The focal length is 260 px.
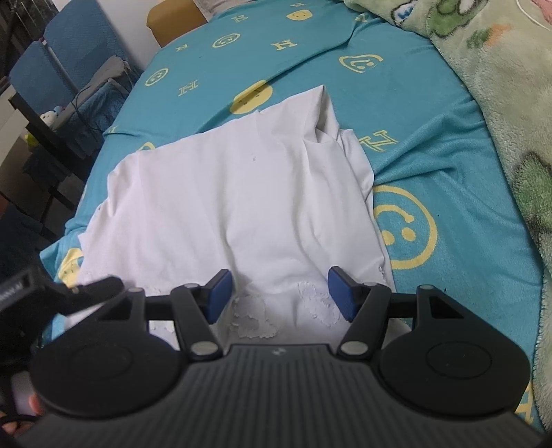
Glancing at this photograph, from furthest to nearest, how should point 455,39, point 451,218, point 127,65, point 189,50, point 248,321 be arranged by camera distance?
point 127,65 → point 189,50 → point 455,39 → point 451,218 → point 248,321

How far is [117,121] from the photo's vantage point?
0.474 m

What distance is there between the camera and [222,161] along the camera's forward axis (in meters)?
0.228

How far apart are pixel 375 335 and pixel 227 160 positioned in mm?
198

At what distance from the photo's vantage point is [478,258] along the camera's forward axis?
15.6 cm

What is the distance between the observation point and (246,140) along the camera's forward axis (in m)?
0.230

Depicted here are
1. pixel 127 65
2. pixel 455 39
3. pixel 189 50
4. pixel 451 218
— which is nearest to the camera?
pixel 451 218

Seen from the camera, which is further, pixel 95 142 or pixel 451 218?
pixel 95 142

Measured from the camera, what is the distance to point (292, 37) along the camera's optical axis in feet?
1.420

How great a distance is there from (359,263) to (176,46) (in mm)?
884

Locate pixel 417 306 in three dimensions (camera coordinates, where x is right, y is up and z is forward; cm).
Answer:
(4.7, -3.2, 7.4)

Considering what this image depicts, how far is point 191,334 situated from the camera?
62 mm

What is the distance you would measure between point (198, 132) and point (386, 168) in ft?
0.746

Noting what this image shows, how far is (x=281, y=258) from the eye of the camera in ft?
0.484

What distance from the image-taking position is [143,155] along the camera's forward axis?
10.98 inches

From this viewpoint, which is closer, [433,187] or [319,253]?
[319,253]

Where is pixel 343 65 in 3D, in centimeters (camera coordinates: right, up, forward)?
(9.9, 23.1, 34.8)

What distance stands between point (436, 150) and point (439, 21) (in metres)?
0.275

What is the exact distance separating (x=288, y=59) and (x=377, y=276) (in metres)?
0.373

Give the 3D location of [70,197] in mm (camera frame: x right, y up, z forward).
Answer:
(-1242, 90, 1147)

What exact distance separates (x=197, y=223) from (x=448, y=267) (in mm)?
197

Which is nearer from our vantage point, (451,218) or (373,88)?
(451,218)

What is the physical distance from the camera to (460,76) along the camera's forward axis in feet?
0.805
